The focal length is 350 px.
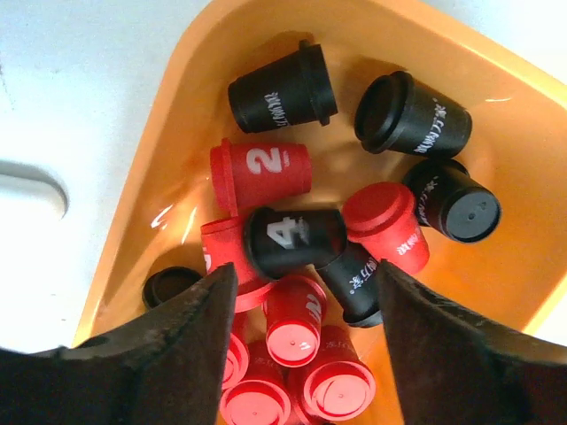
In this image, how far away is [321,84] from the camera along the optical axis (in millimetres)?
139

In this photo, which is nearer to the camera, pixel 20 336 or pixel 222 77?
pixel 222 77

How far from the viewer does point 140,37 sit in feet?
0.530

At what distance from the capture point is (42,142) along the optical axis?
17.8cm

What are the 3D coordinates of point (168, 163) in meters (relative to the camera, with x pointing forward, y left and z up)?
(0.134, 0.045, 0.020)

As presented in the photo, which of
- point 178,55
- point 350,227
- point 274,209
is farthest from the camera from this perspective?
point 274,209

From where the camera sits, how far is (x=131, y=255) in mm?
142

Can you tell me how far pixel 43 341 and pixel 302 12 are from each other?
24.2 cm

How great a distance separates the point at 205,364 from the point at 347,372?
3.97 inches

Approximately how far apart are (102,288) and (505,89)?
0.161 metres

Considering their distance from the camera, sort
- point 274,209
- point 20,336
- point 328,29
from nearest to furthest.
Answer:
point 328,29 < point 274,209 < point 20,336

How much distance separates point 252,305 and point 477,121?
5.19 inches

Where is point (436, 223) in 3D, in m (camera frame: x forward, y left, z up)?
(0.152, -0.067, -0.004)

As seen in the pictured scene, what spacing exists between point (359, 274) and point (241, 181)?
0.234 ft

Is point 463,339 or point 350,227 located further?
point 350,227

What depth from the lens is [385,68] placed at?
0.150 metres

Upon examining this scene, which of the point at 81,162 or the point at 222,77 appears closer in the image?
the point at 222,77

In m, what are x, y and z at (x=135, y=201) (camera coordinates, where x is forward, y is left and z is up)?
(0.120, 0.052, 0.004)

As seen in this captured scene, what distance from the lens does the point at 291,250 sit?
15.7cm

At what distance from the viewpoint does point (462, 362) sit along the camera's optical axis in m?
0.073

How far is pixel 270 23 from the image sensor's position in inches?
4.84

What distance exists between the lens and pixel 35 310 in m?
0.212

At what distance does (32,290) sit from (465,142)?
9.87 inches
